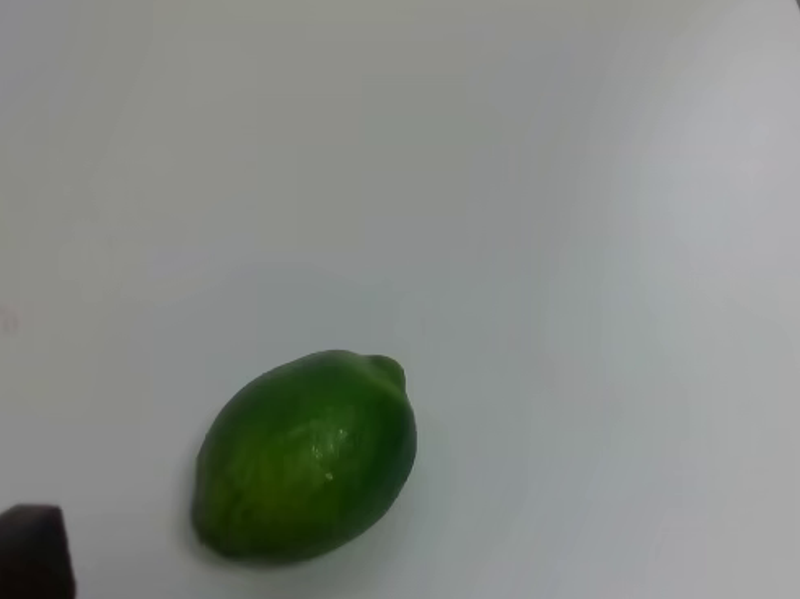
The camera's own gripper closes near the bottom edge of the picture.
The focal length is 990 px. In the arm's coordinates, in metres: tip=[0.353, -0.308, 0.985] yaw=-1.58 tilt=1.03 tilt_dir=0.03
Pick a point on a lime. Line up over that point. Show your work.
Lime: pixel (307, 454)
Where the gripper would land: below the image
Error right in the image ≈ -0.061 m
Error up in the image ≈ 0.117 m
Image right, in the arm's axes = (cos(yaw), sin(yaw)) = (cos(-1.58), sin(-1.58)) = (-0.009, -1.000)
Image up, in the arm's axes = (-sin(yaw), cos(yaw)) = (1.000, -0.009)
Move = error right × image right + error up × image up = -0.061 × (-0.009, -1.000) + 0.117 × (1.000, -0.009) = (0.118, 0.060) m
New position = tip + move = (0.353, -0.308) + (0.118, 0.060) = (0.471, -0.248) m
Distance to move = √(0.118² + 0.060²) = 0.132 m
Lined up before the move (within 0.02 m)? 0.132 ≥ 0.02, so no
